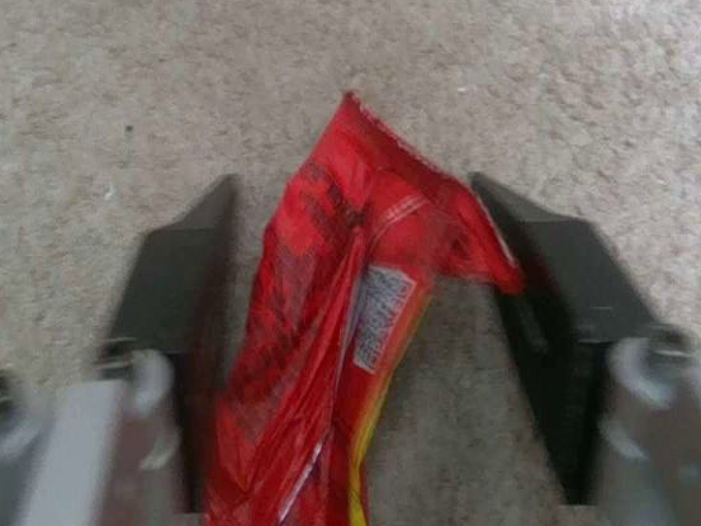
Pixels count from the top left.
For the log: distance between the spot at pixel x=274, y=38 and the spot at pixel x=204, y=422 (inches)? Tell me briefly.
About 3 in.

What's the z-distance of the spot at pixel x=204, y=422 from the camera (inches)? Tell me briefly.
Its depth is about 4 in.

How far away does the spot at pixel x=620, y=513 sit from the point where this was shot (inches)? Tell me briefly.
Its depth is about 4 in.

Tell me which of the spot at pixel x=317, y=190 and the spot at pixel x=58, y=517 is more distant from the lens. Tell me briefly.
The spot at pixel x=317, y=190 is further away.

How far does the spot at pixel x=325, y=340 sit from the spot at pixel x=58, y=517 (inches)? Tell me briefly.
Around 2 in, point to point.

